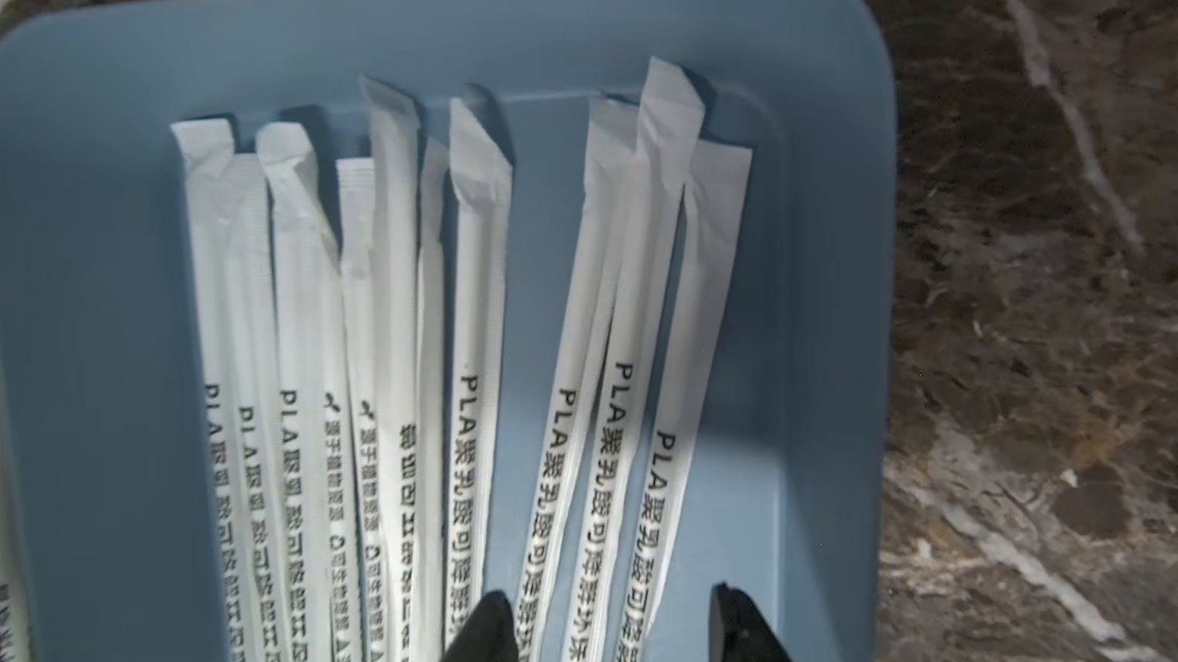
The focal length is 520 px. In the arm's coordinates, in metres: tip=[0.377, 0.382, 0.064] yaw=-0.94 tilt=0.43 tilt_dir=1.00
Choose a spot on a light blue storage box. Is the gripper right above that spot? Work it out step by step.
Light blue storage box: pixel (550, 30)
Where the gripper would land: (634, 516)
Error right in the image ~ -0.016 m
Error up in the image ~ 0.105 m
Image right, in the arm's axes = (cos(yaw), sin(yaw)) = (cos(-0.94), sin(-0.94)) = (0.590, -0.808)
Image up, in the arm's axes = (-sin(yaw), cos(yaw)) = (0.808, 0.590)
Move = error right * image right + error up * image up = -0.016 * (0.590, -0.808) + 0.105 * (0.808, 0.590) = (0.075, 0.075) m
New position = tip + move = (0.377, 0.382) + (0.075, 0.075) = (0.452, 0.457) m
Distance to move = sqrt(0.075**2 + 0.075**2) = 0.106 m
Lined up (within 0.02 m)? 0.106 >= 0.02, so no
